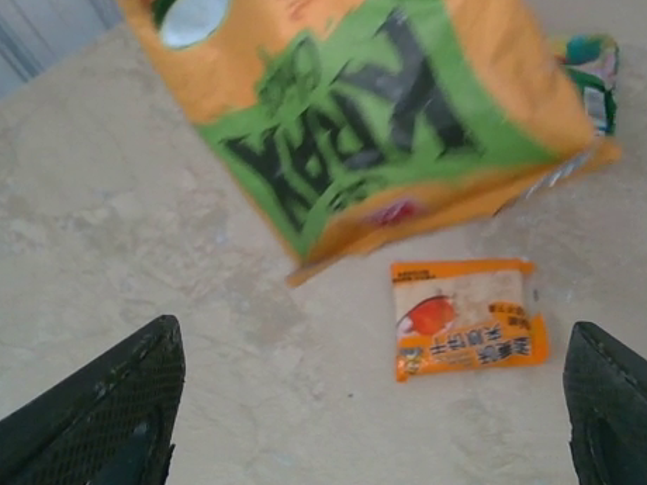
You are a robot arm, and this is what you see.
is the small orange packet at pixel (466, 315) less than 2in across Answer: No.
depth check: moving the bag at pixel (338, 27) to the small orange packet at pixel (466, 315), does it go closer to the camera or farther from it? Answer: Farther.
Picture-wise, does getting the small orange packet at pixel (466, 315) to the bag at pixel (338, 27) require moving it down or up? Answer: Up.
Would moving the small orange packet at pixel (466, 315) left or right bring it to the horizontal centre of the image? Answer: Left.
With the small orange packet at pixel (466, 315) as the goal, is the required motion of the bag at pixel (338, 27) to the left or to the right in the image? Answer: Right.
